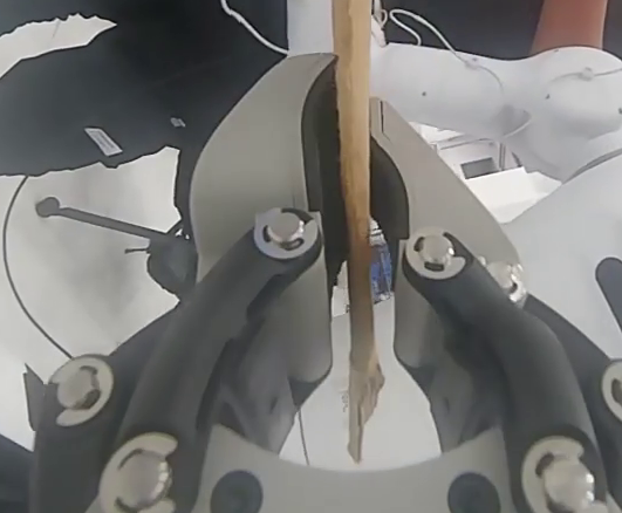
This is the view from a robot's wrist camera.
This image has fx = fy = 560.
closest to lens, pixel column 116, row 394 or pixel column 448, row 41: pixel column 116, row 394
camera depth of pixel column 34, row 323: 1583 mm
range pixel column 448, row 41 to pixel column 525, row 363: 717 mm
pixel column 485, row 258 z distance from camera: 95 mm
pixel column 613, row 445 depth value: 70 mm
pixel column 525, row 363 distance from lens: 75 mm
